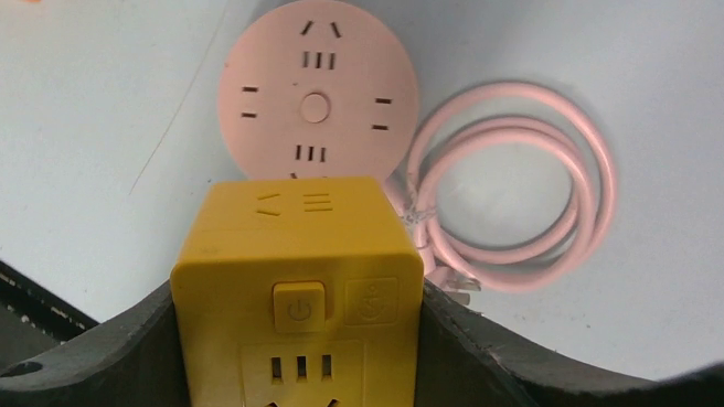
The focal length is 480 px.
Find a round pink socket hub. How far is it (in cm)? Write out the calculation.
Location: (320, 90)
Edge pixels: (220, 88), (417, 91)
Size in the image = sqrt((417 - 220)**2 + (91 - 88)**2) = 197 px
Actual size ~ 9.8 cm
Depth = focal length * actual size / size in the image = 480 * 9.8 / 197 = 23.9 cm
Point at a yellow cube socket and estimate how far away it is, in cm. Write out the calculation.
Location: (297, 280)
Edge pixels: (178, 318), (418, 307)
Size in the image = sqrt((418 - 178)**2 + (318 - 307)**2) = 240 px
Actual size ~ 5.6 cm
Depth = focal length * actual size / size in the image = 480 * 5.6 / 240 = 11.2 cm
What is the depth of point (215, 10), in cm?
25.7
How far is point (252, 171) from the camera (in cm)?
25.2
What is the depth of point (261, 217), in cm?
12.8
